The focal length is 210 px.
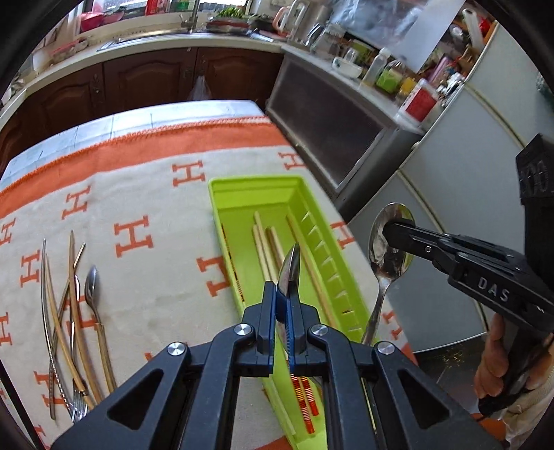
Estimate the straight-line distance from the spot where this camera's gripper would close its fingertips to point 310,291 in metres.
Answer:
0.110

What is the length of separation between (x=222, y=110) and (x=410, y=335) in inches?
33.89

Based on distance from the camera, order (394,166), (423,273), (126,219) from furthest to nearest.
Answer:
(394,166) > (423,273) > (126,219)

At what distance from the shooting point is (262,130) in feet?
1.227

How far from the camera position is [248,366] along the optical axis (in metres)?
0.065

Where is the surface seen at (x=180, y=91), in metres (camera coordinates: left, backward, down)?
(0.385, -0.652, -0.575)

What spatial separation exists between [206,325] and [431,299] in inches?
24.44

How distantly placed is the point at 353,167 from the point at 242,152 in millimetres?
429

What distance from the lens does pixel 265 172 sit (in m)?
0.313

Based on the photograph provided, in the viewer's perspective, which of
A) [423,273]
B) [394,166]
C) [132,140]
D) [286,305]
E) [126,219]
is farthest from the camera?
[394,166]

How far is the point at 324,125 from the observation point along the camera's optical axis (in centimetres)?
65.9

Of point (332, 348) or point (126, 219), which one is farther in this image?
point (126, 219)

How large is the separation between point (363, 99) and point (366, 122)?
0.230 feet

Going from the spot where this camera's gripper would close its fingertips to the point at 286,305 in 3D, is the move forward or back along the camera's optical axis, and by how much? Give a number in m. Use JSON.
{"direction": "back", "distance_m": 0.029}

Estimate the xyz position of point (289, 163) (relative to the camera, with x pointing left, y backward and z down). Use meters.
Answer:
(-0.022, -0.340, -0.118)

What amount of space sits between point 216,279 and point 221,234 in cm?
5.4

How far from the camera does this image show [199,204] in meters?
0.250

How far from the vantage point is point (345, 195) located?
687 mm

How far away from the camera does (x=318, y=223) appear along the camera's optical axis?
9.54 inches

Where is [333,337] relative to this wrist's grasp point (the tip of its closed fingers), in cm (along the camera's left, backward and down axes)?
(-2.2, 5.8, 0.5)

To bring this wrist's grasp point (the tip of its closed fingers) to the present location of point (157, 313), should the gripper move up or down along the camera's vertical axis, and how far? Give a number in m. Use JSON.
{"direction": "down", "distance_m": 0.041}

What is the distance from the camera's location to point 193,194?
25.4 centimetres

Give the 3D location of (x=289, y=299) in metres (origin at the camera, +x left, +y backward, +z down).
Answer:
(-0.007, -0.103, 0.032)

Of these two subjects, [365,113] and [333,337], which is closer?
[333,337]

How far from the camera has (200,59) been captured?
56.8 cm

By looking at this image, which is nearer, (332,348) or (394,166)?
(332,348)

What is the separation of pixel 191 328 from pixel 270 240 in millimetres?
130
